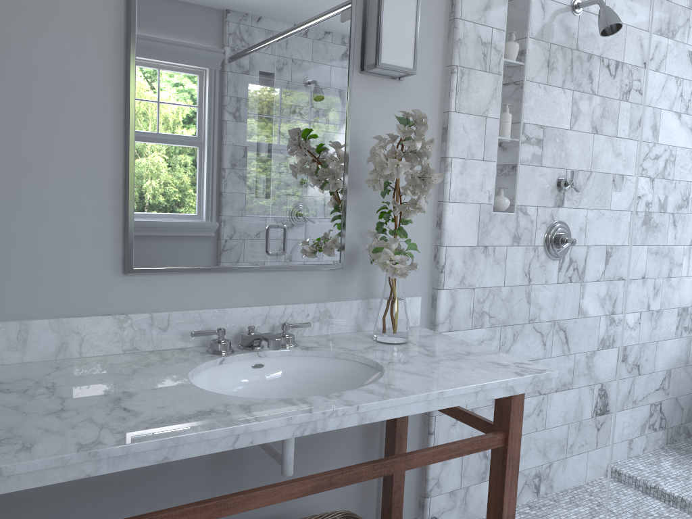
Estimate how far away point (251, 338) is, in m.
1.740
